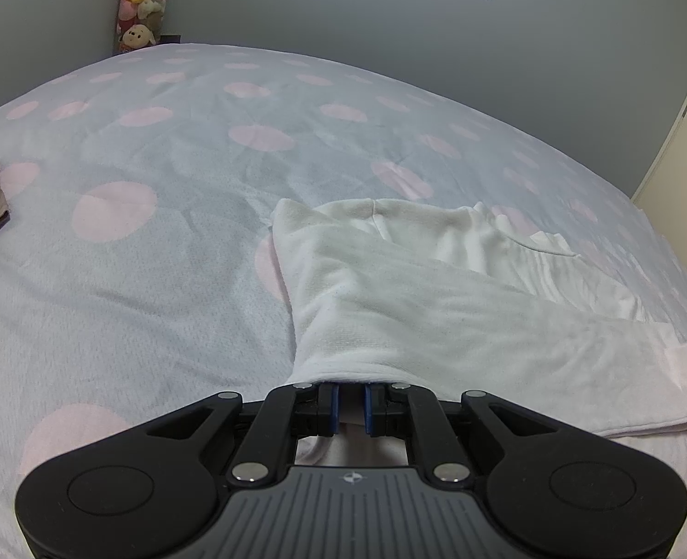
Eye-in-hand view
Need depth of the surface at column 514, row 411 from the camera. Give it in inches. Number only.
3.2
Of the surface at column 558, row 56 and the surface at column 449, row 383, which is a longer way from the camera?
surface at column 558, row 56
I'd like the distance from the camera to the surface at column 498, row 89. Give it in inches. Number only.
56.3
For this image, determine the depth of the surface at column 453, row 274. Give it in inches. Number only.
9.3
